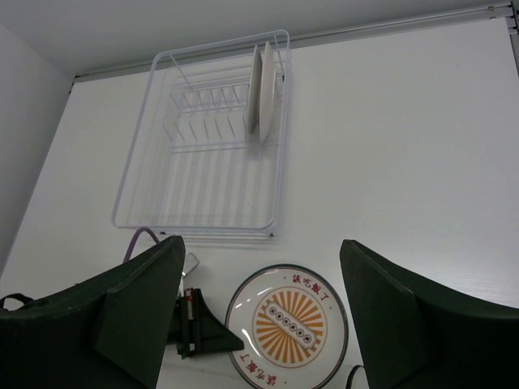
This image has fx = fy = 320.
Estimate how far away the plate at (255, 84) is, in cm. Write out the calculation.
Real size ≈ 14.8 cm
Edges: (252, 133), (257, 46)
Size in the image = sqrt((257 - 252)^2 + (133 - 46)^2) = 87 px
Depth = focal length * real size / size in the image = 320 * 14.8 / 87 = 54.4 cm
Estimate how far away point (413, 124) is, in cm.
59.2
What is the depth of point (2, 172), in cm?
88.0
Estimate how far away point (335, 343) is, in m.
0.498
